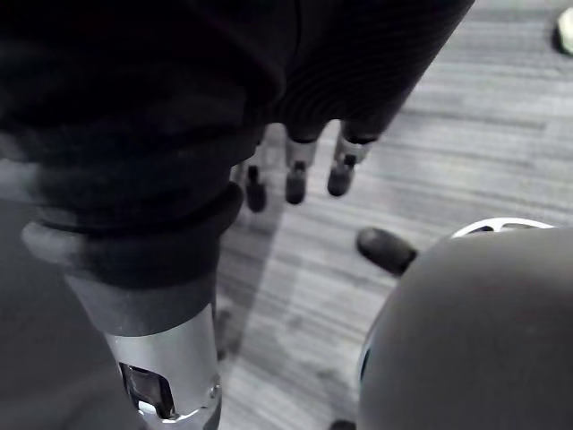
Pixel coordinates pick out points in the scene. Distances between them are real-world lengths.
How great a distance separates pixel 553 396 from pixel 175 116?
17.3cm

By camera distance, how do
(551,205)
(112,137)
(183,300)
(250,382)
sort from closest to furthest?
(112,137) → (183,300) → (551,205) → (250,382)

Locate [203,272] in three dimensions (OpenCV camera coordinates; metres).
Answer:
(-0.020, 0.012, 0.070)

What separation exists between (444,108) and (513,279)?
49.7 cm

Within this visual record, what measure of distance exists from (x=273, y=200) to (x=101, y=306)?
587 millimetres

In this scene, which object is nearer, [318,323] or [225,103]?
[225,103]

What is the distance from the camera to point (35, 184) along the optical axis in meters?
0.047

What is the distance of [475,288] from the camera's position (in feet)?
0.486

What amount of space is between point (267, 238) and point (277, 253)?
0.144 ft

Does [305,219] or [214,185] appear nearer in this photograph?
[214,185]

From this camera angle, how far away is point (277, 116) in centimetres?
8.4

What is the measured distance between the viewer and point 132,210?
5.4cm

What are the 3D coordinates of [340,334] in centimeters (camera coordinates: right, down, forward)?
(12.8, 22.9, 56.4)

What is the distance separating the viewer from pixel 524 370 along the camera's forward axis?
0.391 ft

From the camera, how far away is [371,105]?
0.283 feet

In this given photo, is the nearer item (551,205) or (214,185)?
(214,185)

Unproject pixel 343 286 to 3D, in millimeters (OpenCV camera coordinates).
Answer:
(135, 129, 569)

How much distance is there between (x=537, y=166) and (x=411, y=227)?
228mm

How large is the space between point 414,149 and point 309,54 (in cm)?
54.7

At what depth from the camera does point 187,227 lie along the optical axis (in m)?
0.060

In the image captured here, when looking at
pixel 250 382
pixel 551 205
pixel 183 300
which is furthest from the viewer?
pixel 250 382

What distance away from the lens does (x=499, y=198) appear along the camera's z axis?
1.576 ft

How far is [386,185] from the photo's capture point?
551 millimetres
